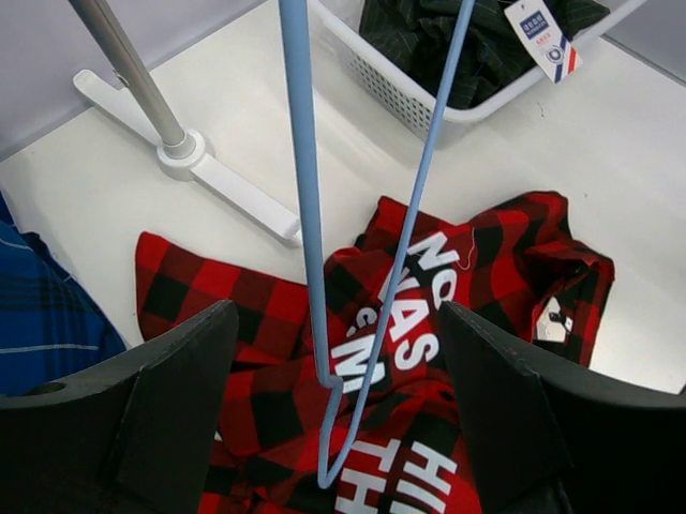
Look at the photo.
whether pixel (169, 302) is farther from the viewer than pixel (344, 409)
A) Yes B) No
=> A
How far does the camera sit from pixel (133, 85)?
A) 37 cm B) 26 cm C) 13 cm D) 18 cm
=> A
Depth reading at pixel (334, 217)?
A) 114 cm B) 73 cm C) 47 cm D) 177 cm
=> C
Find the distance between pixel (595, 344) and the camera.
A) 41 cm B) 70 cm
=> A
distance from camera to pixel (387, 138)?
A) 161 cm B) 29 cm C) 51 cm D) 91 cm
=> C
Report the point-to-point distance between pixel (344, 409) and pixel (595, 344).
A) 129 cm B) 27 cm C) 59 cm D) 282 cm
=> B
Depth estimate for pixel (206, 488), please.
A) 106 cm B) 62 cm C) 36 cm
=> C
